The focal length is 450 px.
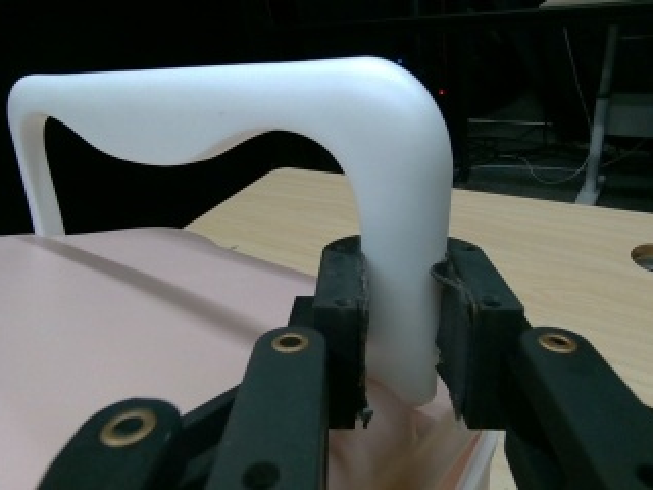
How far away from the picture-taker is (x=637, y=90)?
1.443 metres

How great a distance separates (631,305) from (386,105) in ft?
1.227

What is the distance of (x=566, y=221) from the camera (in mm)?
470

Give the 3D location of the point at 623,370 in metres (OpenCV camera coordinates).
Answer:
(0.215, 0.091, 0.304)

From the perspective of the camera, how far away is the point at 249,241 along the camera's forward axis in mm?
557

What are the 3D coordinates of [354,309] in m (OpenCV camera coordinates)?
(0.005, 0.011, 0.074)

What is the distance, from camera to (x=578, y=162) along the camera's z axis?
1854 mm

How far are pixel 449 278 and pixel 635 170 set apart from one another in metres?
2.062

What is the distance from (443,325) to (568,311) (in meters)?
0.327

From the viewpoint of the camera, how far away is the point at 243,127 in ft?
0.320

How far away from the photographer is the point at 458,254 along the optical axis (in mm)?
93

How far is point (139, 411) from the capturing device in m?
0.061

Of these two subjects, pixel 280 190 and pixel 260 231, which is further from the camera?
pixel 280 190

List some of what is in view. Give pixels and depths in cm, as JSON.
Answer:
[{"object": "white handle", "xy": [392, 174], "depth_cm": 8.4}]

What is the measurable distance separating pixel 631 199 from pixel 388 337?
1.850 meters

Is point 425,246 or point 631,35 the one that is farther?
point 631,35

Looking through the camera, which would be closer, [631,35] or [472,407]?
[472,407]

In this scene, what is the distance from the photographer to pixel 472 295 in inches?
3.03
